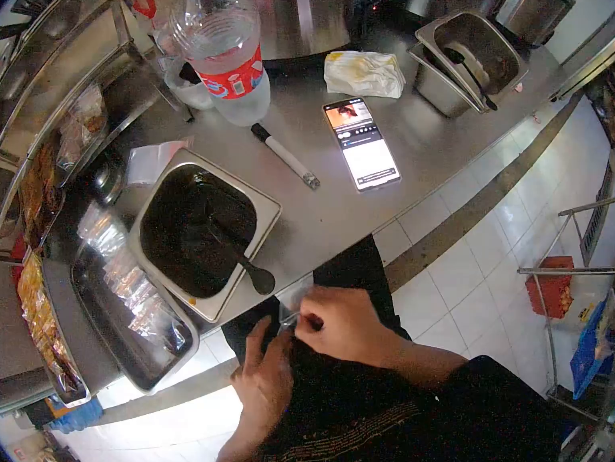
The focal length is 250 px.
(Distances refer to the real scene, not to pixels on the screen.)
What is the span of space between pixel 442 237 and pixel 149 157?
4.379 ft

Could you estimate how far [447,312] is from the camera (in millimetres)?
1156

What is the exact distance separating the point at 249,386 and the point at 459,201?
1383 millimetres

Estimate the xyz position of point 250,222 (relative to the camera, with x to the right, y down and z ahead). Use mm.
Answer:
(-64, -10, 270)

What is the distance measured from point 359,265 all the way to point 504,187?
1480 millimetres

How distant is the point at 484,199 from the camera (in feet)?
4.086

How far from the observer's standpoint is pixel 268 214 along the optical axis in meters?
0.268

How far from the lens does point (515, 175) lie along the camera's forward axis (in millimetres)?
1292

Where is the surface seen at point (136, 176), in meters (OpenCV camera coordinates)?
(-0.320, -0.100, 0.373)

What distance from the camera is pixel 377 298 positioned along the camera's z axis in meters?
0.530

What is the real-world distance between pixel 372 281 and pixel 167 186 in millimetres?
457

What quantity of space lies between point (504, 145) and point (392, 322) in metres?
1.689

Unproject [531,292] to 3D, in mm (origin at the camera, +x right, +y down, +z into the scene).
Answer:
(1597, 446, 1169)

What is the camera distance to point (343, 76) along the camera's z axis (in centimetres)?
36.5

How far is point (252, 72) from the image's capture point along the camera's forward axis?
0.775 ft

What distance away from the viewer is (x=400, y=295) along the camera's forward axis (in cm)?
113.2

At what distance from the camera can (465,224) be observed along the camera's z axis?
1219 millimetres
